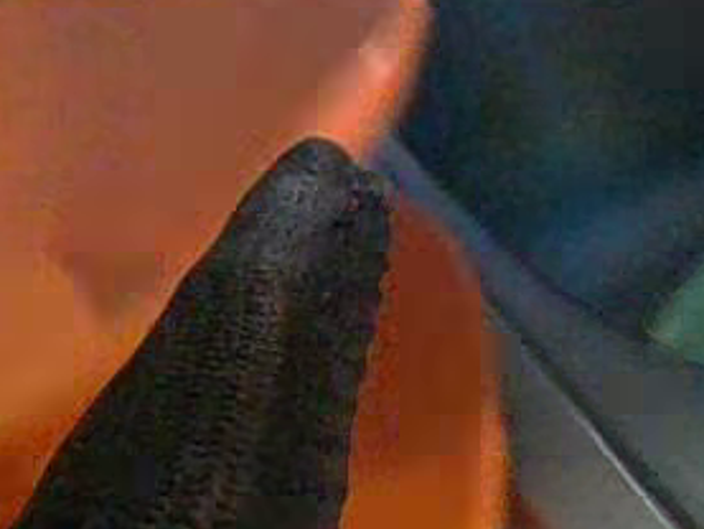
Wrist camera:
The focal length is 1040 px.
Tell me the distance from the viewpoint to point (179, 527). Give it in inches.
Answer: Roughly 2.5 inches.
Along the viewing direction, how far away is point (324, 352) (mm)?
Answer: Roughly 83 millimetres.
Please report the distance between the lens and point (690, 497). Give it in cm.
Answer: Roughly 17.1 centimetres.
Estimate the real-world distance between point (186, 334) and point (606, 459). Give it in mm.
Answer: Roughly 125 millimetres.
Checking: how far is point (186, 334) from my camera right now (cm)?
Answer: Roughly 7.5 centimetres.
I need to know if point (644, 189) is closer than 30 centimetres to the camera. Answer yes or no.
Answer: No.
